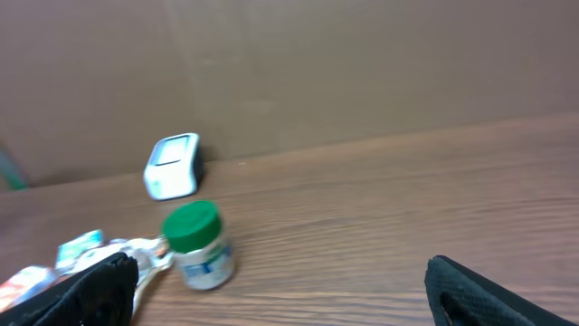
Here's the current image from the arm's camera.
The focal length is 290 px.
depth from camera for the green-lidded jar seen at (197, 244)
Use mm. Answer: 309 millimeters
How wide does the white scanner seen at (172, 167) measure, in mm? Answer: 96 millimeters
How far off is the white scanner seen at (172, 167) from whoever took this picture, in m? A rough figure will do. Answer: 0.55 meters
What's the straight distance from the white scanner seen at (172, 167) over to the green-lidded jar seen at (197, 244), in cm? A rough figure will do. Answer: 28 centimeters
